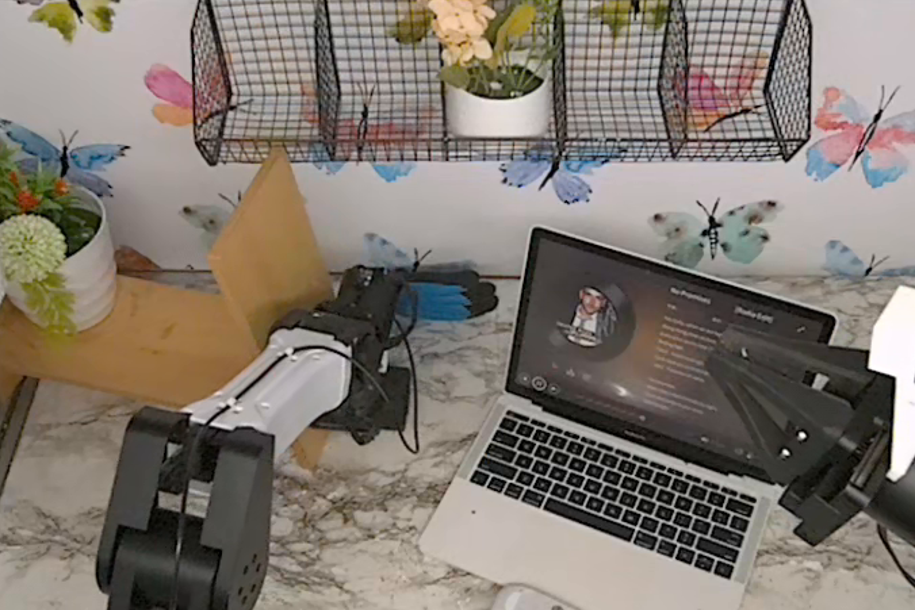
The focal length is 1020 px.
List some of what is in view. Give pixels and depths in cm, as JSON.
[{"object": "white pot peach flowers", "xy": [498, 37], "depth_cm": 87.9}, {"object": "white pot green plant", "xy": [56, 252], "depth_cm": 95.6}]
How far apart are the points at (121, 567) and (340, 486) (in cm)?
42.0
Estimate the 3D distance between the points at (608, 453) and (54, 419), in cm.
59.3
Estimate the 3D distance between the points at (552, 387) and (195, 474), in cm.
49.3
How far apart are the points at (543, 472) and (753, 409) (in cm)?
52.4
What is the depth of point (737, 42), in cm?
99.5
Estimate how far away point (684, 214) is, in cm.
119.6
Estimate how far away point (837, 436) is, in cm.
49.2
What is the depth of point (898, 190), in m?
1.160
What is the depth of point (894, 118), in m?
1.095
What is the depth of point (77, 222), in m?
1.051
